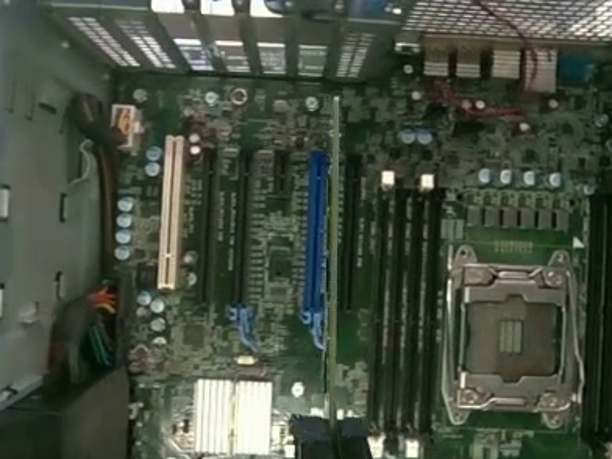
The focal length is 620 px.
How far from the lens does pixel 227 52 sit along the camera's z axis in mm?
310

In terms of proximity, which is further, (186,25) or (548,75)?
(548,75)

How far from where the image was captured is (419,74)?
35.7 centimetres

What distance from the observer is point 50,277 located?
0.286 metres

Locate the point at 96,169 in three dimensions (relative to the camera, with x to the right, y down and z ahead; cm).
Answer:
(-11.7, -3.4, 34.1)

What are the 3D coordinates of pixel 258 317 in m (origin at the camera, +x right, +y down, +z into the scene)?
(-0.028, 0.051, 0.357)

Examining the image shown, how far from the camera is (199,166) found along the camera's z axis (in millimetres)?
355

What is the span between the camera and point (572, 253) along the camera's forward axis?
35.9 cm

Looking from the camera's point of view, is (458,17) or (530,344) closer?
(458,17)

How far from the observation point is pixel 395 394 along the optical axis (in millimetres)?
357

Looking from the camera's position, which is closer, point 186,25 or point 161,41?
point 186,25

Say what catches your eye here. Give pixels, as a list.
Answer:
- ram (334, 247)

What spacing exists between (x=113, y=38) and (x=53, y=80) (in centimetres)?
3.6

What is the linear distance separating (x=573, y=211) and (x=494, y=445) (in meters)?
0.144

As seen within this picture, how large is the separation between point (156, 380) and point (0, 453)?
5.36 inches

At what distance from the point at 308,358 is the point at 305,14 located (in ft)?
0.637

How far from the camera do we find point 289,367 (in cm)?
35.7

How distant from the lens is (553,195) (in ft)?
1.178
